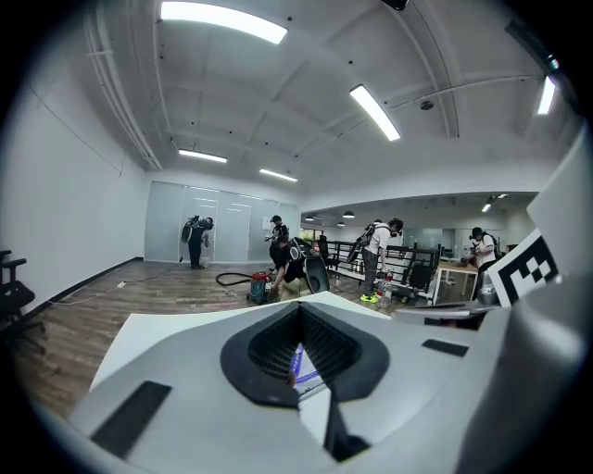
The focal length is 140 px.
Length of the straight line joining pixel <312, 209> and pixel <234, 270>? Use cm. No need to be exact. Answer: 324cm
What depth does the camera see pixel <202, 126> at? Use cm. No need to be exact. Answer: 256cm
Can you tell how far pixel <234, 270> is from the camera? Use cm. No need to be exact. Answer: 338cm
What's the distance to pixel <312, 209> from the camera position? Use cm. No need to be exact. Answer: 494cm
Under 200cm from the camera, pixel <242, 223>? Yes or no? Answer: No
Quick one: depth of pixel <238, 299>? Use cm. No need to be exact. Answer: 190cm
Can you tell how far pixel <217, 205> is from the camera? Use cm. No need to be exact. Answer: 387cm
